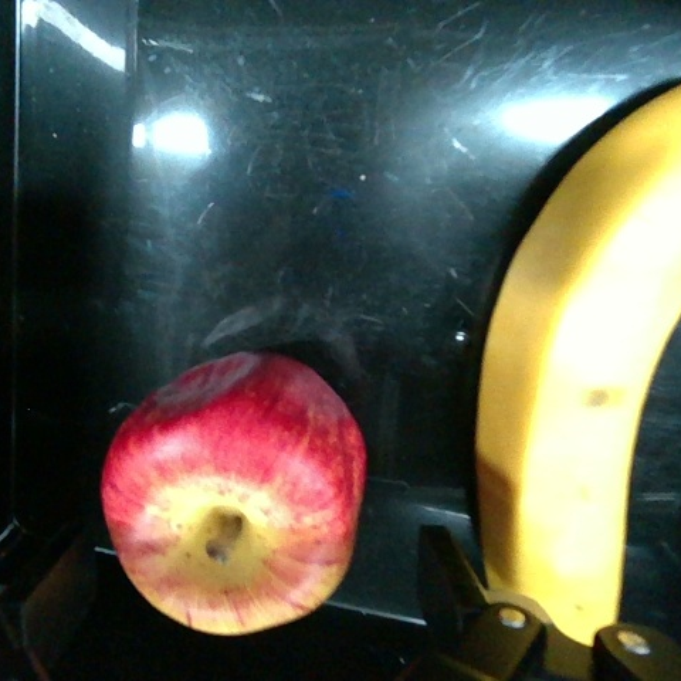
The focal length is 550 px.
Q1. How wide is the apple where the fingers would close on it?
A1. 0.069 meters

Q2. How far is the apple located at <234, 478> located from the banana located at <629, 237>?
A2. 0.103 meters

